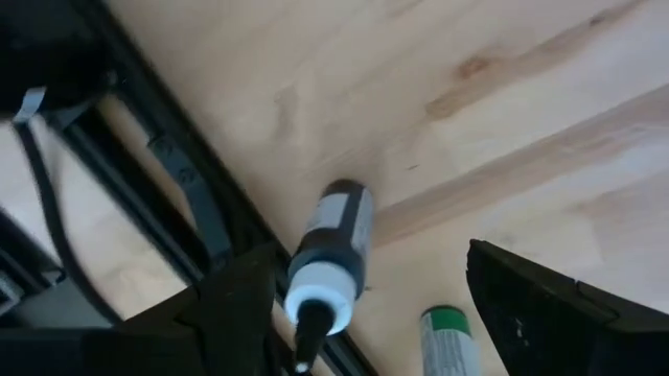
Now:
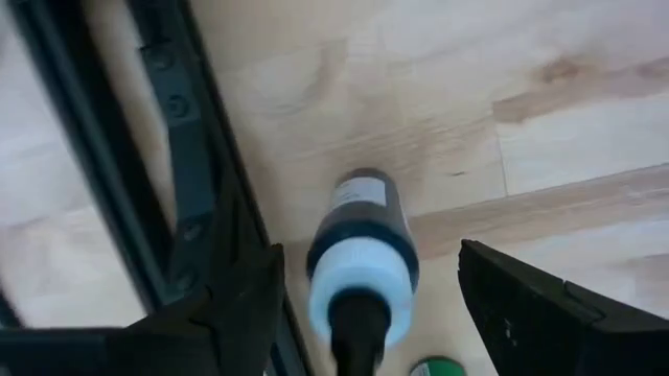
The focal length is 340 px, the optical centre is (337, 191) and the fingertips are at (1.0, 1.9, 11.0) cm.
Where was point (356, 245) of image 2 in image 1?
[313, 269]
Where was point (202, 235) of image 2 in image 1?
[229, 264]
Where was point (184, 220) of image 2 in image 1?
[214, 256]
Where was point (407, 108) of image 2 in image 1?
[357, 126]
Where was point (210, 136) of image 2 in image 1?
[215, 190]
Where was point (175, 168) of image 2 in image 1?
[197, 220]
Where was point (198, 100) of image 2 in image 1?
[197, 167]
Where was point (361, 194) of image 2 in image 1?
[322, 220]
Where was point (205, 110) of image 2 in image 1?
[205, 172]
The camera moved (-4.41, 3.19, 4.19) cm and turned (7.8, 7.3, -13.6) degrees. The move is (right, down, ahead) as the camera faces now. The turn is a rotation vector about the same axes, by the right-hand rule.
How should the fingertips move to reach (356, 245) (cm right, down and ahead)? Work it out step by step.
Match in image 1: (313, 269)
Lens distortion: small
With the camera's turn undone = (313, 269) rotated by (-7.8, -7.3, 13.6) degrees = (243, 308)
Parallax in x = 243 - 356 = -113 px
Pixels from centre = 243 - 337 = -94 px
Depth = (focal length × move right - pixels from centre × move ahead) / parallax = (340 × (-4.41) - (-94) × 4.19) / (-113) = (-1499.4 - (-393.86)) / (-113) = -1105.54 / (-113) = 9.8 cm
Right of the camera = (x - centre x) × depth / focal length = (356 - 337) × 9.8 / 340 = 0.5 cm
Down from the camera = (y - centre y) × depth / focal length = (245 - 191) × 9.8 / 340 = 1.6 cm
Offset = (right, down, depth) - fingertips = (0.5, 1.6, 9.8) - (1.0, 1.9, 11.0) = (-0.5, -0.3, -1.2) cm
Would closing now pinch that exact spot? yes
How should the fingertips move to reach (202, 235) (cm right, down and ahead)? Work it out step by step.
Match in image 1: (229, 264)
Lens distortion: small
With the camera's turn undone = (229, 264) rotated by (-7.8, -7.3, 13.6) degrees = (153, 283)
Parallax in x = 153 - 202 = -49 px
Pixels from centre = 153 - 337 = -184 px
Depth = (focal length × move right - pixels from centre × move ahead) / parallax = (340 × (-4.41) - (-184) × 4.19) / (-49) = (-1499.4 - (-770.96)) / (-49) = -728.44 / (-49) = 14.9 cm
Right of the camera = (x - centre x) × depth / focal length = (202 - 337) × 14.9 / 340 = -5.9 cm
Down from the camera = (y - centre y) × depth / focal length = (235 - 191) × 14.9 / 340 = 1.9 cm
Offset = (right, down, depth) - fingertips = (-5.9, 1.9, 14.9) - (1.0, 1.9, 11.0) = (-6.9, 0.0, 3.9) cm
Would closing now pinch that exact spot? no
